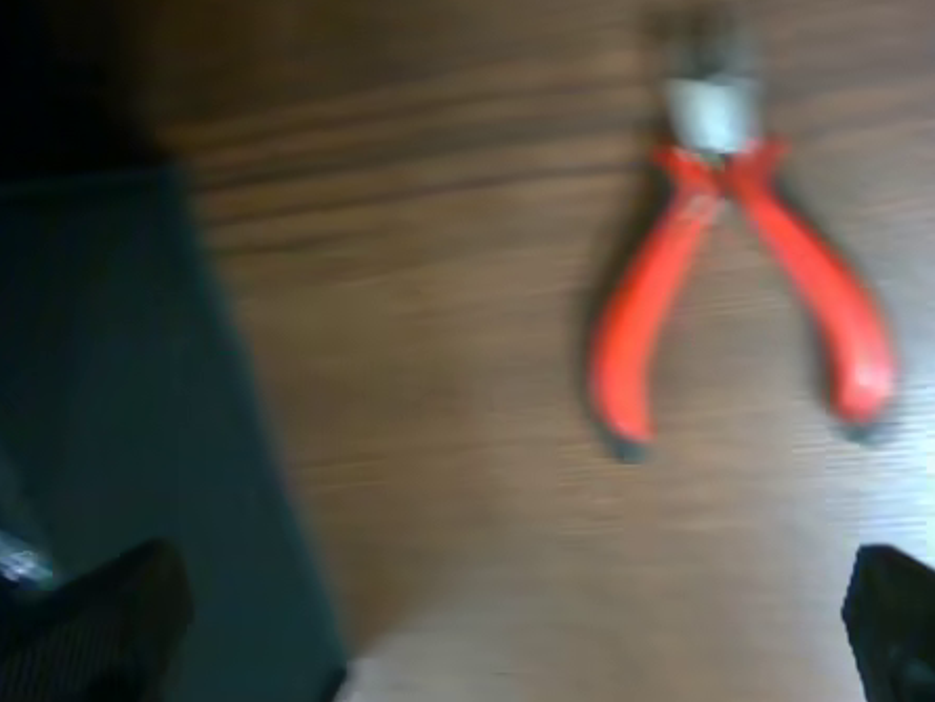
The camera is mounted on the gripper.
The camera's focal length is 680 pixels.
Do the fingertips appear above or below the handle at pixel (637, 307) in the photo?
below
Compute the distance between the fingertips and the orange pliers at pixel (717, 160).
approx. 4.2 inches
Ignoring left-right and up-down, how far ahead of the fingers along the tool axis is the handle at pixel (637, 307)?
approx. 3.3 inches
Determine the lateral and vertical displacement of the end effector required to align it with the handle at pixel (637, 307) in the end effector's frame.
1.2 inches to the right / 0.2 inches up
